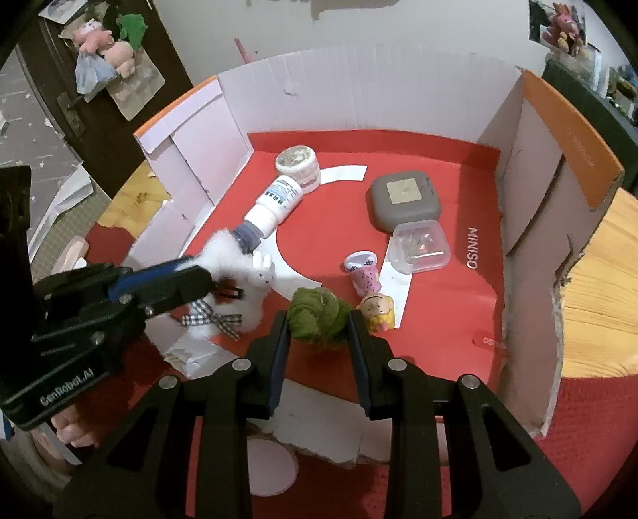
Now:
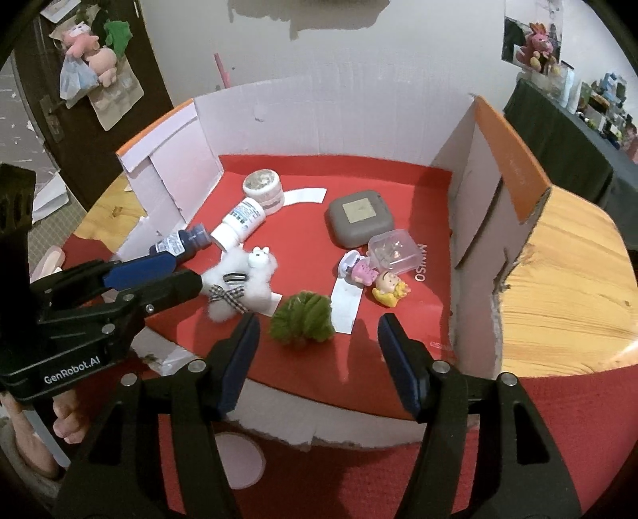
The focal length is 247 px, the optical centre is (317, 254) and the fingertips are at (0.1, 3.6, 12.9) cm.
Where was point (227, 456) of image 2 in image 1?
[258, 462]
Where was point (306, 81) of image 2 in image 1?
[340, 52]
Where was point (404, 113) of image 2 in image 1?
[449, 85]
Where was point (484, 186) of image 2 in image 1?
[539, 166]
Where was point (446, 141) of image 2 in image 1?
[493, 116]
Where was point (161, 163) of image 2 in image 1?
[184, 143]
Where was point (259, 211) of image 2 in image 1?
[297, 189]
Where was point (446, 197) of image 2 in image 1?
[494, 177]
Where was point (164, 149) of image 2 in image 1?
[187, 128]
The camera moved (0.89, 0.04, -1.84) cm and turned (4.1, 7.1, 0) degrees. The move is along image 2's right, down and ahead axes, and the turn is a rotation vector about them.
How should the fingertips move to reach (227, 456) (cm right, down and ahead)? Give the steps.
Match in image 1: (258, 462)
Lens distortion: large, but it mostly cancels out here
Corrected for the turn = (258, 462) rotated by (-4.1, -7.1, 0) degrees = (219, 504)
Disparity in y = 504 − 456 = 48 px
Pixels from centre = 504 − 254 = 250 px
Depth = (focal length × move down − pixels from centre × move ahead) ÷ disparity = (247 × 0.04 − 250 × (-1.84)) ÷ 48 = (9.88 − (-460)) ÷ 48 = 469.88 ÷ 48 = 9.8 cm
Right of the camera ≈ -5.1 cm
Down from the camera ≈ 11.5 cm
Offset = (right, down, depth) − fingertips = (-5.1, 11.5, 9.8) − (0.1, 3.6, 12.9) = (-5.2, 7.9, -3.1) cm
Would closing now pinch that exact spot? no
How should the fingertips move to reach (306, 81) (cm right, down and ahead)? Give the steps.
Match in image 1: (340, 52)
Lens distortion: too large to triangulate
Depth ≈ 17.5 cm
Right of the camera ≈ -1.0 cm
Down from the camera ≈ -14.9 cm
Offset = (right, down, depth) − fingertips = (-1.0, -14.9, 17.5) − (0.1, 3.6, 12.9) = (-1.1, -18.5, 4.6) cm
Would closing now pinch that exact spot? no
